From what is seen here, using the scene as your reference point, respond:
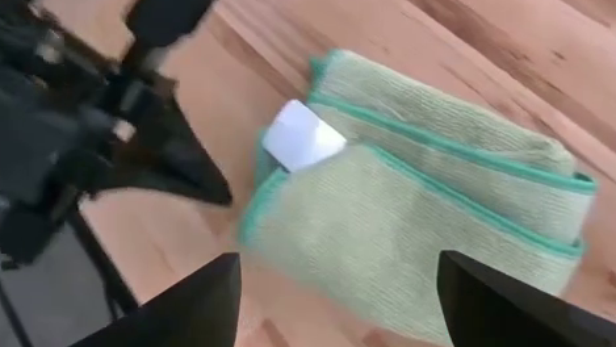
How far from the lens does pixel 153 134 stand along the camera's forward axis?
0.219 meters

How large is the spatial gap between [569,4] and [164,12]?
0.681ft

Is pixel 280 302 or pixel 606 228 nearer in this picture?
pixel 606 228

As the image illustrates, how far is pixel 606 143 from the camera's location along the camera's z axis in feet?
0.713

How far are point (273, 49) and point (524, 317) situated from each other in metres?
0.273

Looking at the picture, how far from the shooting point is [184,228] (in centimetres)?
33.6

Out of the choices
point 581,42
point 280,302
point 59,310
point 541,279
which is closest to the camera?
point 541,279

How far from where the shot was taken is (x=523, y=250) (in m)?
0.208

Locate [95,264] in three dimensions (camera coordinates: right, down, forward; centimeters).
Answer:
(-19.5, 8.4, 38.1)

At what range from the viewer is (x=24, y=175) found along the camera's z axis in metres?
0.180

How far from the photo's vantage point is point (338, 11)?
29.0cm

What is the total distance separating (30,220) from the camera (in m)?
0.209

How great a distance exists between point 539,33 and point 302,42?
0.476 ft

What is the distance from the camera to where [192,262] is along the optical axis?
33.0 centimetres

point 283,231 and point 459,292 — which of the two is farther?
point 283,231

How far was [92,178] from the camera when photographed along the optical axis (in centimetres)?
21.8

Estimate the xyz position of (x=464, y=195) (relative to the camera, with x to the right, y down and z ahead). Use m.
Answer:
(0.082, 0.012, 0.224)

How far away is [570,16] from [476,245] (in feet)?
0.429

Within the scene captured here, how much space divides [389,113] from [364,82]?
0.080 ft

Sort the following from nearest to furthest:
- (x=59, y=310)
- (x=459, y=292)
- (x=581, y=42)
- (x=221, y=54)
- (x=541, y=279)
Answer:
(x=459, y=292) < (x=541, y=279) < (x=581, y=42) < (x=221, y=54) < (x=59, y=310)

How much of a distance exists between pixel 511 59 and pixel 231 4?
204 millimetres

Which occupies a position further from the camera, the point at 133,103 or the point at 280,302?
the point at 280,302

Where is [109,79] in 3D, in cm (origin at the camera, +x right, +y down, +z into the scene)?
(-9.6, -4.5, 20.6)
